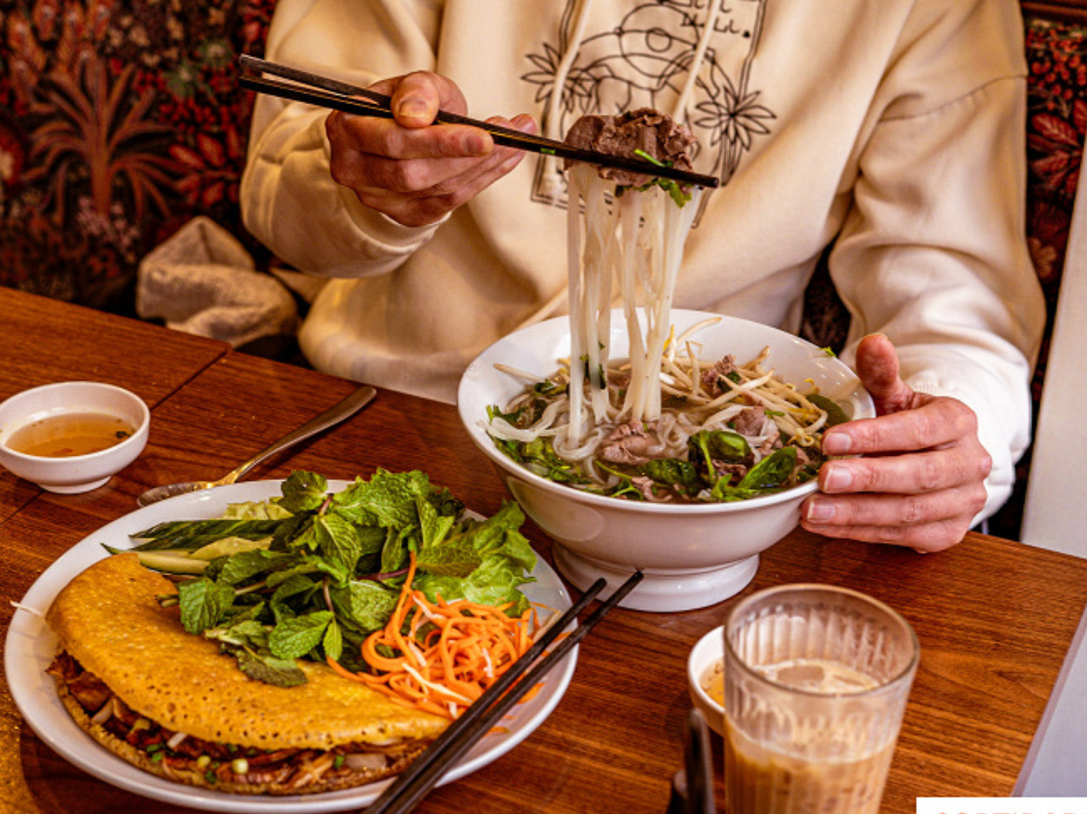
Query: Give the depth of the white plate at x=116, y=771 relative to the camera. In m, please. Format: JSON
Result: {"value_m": 0.795}
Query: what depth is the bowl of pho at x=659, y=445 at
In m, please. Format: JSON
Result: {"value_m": 0.963}
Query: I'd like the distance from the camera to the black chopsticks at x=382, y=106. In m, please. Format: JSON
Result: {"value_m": 0.981}
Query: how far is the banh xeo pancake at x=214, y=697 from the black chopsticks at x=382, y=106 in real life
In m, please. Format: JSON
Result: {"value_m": 0.351}
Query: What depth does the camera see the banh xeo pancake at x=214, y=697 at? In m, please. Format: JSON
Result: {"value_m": 0.813}
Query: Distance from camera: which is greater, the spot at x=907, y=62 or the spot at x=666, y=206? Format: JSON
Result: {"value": "spot at x=907, y=62"}
